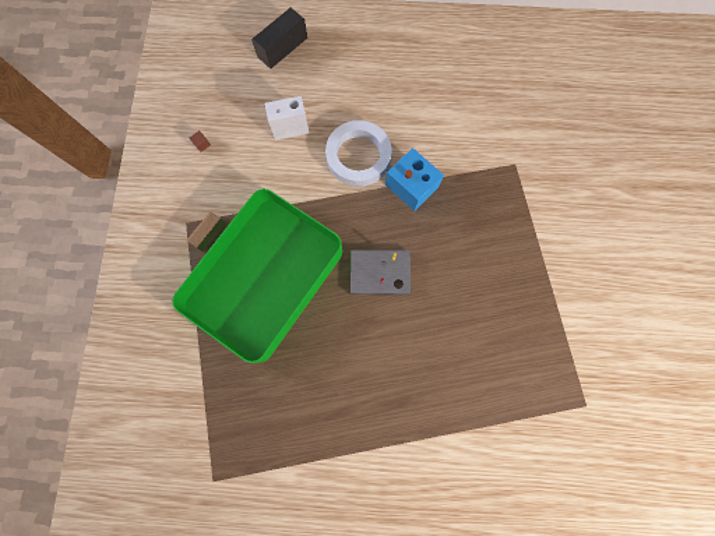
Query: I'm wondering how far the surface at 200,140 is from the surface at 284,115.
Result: 0.16 meters
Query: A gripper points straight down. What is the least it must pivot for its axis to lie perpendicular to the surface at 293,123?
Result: 90 degrees
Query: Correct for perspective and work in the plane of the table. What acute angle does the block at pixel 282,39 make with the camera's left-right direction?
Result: 45 degrees
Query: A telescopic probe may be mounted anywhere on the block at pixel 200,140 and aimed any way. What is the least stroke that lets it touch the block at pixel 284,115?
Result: 0.11 meters
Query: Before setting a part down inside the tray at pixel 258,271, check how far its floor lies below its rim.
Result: 0.05 meters
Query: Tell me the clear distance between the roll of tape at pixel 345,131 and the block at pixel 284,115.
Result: 0.04 meters
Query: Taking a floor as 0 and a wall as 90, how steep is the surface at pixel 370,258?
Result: 0 degrees
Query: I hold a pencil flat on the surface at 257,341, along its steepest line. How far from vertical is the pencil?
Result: 90 degrees
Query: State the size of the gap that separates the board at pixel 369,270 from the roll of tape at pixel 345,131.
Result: 0.12 meters
